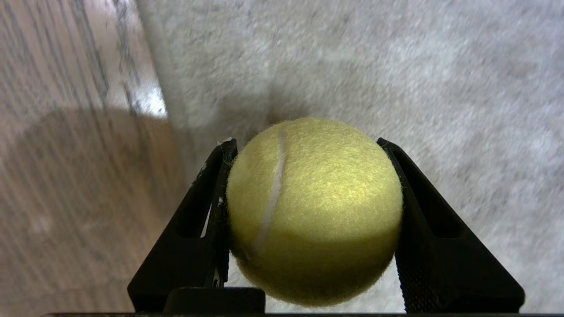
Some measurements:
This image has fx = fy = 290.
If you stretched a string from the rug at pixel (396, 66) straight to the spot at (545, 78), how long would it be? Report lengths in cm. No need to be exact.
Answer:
That's roughly 14 centimeters.
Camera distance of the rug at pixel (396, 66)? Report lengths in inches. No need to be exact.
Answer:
Maybe 8 inches.
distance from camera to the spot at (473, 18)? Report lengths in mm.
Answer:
208 millimeters from the camera.
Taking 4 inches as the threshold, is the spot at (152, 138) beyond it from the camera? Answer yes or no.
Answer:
yes
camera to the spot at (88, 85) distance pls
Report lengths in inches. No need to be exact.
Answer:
It's about 7 inches away.
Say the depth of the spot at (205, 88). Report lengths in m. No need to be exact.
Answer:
Looks like 0.18 meters.
